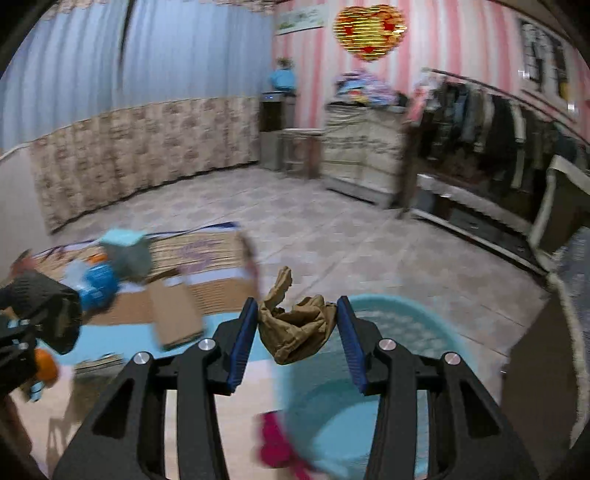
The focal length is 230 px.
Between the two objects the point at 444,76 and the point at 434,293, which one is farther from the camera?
the point at 444,76

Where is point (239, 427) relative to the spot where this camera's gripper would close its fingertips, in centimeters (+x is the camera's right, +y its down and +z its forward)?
(-5.6, 14.5, 3.4)

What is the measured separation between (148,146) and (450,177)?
2.977 metres

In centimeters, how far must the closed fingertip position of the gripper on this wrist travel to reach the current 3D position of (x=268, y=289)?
91.5

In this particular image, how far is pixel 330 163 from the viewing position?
82.00 inches

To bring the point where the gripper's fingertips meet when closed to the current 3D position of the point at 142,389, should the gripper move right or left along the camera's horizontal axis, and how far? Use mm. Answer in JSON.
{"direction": "left", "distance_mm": 47}

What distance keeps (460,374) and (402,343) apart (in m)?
0.312

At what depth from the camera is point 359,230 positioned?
155.5 centimetres

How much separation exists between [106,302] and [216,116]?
2676mm

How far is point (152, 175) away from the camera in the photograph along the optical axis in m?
2.056

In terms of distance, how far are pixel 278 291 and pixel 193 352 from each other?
0.069 m

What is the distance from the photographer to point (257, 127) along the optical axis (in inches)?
108.31

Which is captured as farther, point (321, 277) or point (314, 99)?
point (314, 99)

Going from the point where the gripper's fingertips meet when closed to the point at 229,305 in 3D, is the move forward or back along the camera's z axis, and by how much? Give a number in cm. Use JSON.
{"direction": "forward", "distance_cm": 17.6}

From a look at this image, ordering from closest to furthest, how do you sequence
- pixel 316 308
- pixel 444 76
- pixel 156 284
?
1. pixel 316 308
2. pixel 156 284
3. pixel 444 76

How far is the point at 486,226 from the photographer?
4.569 feet

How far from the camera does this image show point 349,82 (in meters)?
1.653

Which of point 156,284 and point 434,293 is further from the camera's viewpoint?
point 434,293

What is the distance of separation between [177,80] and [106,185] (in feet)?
4.352

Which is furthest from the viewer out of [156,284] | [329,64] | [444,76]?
[329,64]

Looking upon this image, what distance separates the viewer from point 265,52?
225.2 centimetres

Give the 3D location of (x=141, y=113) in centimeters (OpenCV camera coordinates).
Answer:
(-156.4, -130.1, 161.6)

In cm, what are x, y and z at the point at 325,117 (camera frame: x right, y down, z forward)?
(27.8, -118.6, 191.8)

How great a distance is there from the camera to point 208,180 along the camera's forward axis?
2397 millimetres

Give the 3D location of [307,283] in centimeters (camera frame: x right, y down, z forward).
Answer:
(5.5, 19.5, 107.1)

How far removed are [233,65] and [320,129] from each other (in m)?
1.392

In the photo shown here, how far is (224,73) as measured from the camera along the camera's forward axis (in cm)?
206.0
